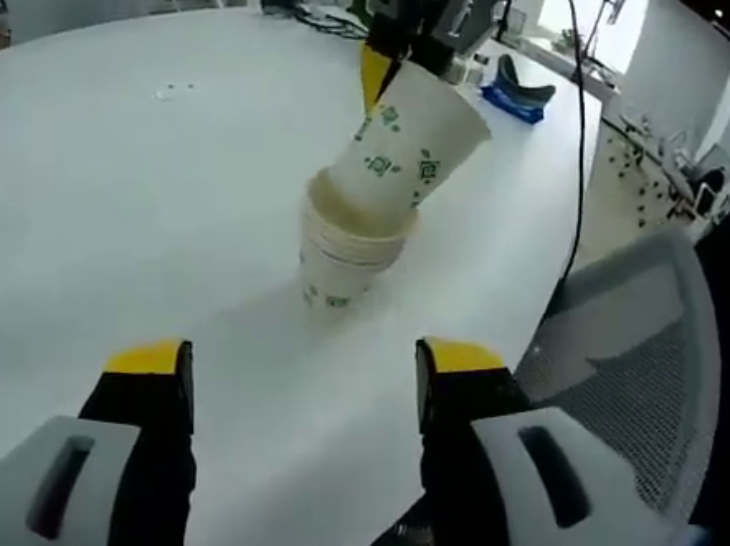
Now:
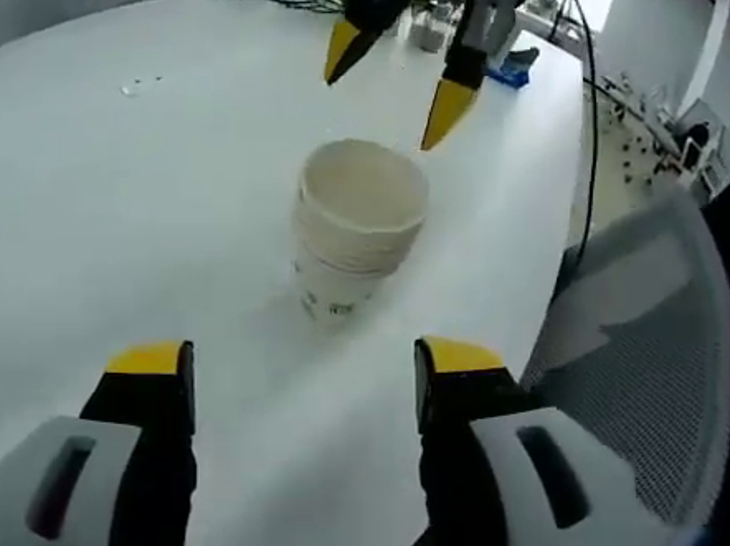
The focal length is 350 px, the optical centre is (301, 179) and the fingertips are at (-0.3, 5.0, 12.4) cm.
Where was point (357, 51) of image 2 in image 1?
[386, 81]
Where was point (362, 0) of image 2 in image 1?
[379, 22]
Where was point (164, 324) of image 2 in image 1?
[173, 314]
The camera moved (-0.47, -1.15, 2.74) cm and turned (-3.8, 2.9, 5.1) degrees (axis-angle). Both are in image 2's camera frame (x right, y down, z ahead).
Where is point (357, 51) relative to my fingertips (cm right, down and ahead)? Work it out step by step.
In image 1: (386, 81)
Lens distortion: small
Without the rotation = (386, 81) rotated by (3.8, -2.9, -5.1) degrees = (359, 50)
Disparity in x = 359 - 357 = 2 px, too small to triangulate
Depth by eye: about 23.4 cm
Right of the camera: about 4.0 cm
Down from the camera: about -9.1 cm
From the fingertips = (right, down, depth) - fingertips = (4.0, -9.1, 23.4) - (-0.3, 5.0, 12.4) = (4.3, -14.1, 11.0) cm
Would closing now pinch that exact spot? no
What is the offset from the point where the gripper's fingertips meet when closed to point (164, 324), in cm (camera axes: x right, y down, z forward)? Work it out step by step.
In image 1: (173, 314)
Lens distortion: too large to triangulate
Depth by eye: about 22.8 cm
Right of the camera: about -10.1 cm
Down from the camera: about 10.7 cm
From the fingertips = (right, down, depth) - fingertips = (-10.1, 10.7, 22.8) - (-0.3, 5.0, 12.4) = (-9.8, 5.7, 10.4) cm
Would closing now pinch that exact spot? no
